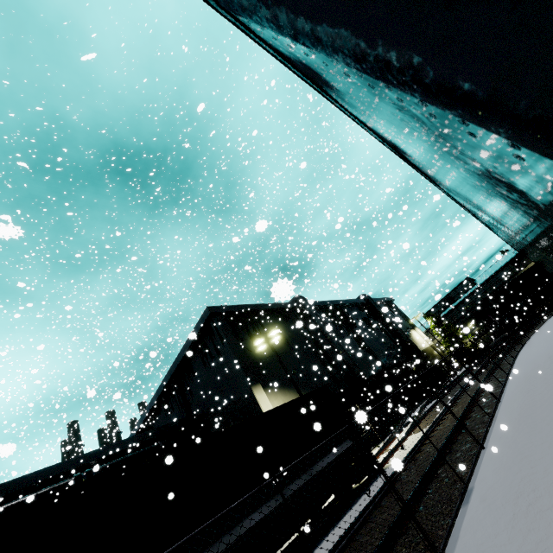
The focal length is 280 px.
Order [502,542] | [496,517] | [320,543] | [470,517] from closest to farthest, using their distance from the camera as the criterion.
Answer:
1. [502,542]
2. [496,517]
3. [470,517]
4. [320,543]

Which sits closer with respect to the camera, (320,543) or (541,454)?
(541,454)

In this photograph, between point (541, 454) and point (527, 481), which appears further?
point (541, 454)

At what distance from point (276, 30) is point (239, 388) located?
23754 millimetres

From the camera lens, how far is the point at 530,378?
33.4ft

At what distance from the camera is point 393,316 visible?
49.9m

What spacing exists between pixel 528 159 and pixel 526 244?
12.2 ft

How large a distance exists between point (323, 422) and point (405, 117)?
1308 cm

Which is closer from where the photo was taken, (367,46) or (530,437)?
(367,46)

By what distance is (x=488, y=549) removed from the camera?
403cm

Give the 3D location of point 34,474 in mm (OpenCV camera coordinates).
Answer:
(-15872, 13033, 18172)

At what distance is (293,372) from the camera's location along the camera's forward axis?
81.4 feet

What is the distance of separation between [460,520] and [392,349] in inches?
1481

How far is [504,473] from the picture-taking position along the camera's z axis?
5305 mm

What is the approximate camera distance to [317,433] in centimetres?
1140

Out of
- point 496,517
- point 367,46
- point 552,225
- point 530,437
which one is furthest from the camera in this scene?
point 530,437

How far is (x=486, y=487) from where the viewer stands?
5.23 m

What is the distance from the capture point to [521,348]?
1808 centimetres

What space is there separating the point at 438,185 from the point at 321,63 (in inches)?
125

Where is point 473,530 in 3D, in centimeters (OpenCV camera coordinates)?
(315, 406, 441)

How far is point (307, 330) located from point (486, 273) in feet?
136

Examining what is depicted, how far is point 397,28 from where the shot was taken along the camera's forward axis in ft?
1.84

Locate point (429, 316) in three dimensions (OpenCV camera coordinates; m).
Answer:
(26.85, 7.07, 48.69)
